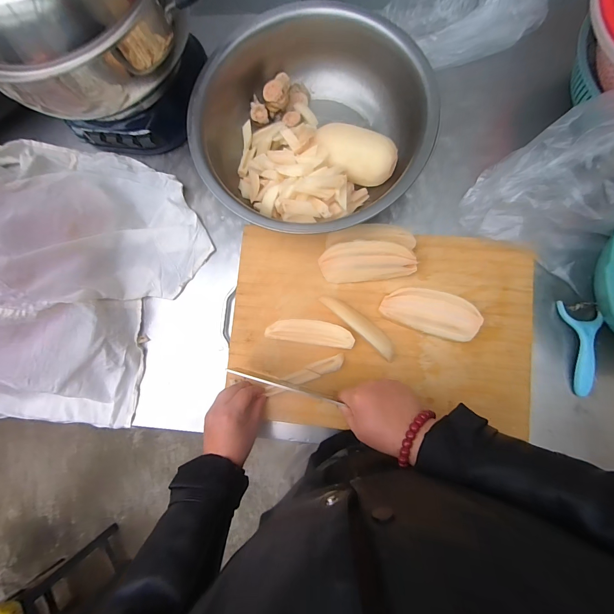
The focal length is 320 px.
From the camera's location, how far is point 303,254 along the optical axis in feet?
1.734

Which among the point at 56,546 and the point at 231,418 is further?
the point at 56,546

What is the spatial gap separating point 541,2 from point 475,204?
1.244ft

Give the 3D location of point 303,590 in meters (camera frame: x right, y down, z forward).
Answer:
(-0.002, 0.167, 0.187)

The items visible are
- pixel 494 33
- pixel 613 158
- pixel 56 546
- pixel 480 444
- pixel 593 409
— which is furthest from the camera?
pixel 56 546

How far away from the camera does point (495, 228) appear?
47.4 cm

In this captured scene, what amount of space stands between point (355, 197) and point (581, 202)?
305mm

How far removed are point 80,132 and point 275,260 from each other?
0.426 m

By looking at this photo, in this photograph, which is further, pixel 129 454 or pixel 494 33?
pixel 129 454

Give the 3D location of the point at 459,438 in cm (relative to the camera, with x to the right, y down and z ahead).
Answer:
(15.2, 13.1, 31.5)

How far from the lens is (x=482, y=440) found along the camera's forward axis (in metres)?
0.306

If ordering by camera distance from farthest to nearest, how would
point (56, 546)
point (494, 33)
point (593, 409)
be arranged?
point (56, 546) → point (494, 33) → point (593, 409)

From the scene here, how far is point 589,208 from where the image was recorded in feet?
1.346

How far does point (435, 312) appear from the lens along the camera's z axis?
486 mm

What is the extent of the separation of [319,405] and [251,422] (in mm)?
113

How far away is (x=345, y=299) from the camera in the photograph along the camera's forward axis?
1.708ft

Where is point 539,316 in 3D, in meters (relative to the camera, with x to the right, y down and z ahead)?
(0.393, 0.017, 0.533)

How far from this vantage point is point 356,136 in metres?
0.510

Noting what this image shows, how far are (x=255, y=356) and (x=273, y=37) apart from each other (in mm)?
547

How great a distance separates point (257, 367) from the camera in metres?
0.519

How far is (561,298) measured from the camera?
50.5 cm

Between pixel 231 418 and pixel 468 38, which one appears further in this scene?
pixel 468 38

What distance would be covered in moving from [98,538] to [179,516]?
123.4 centimetres
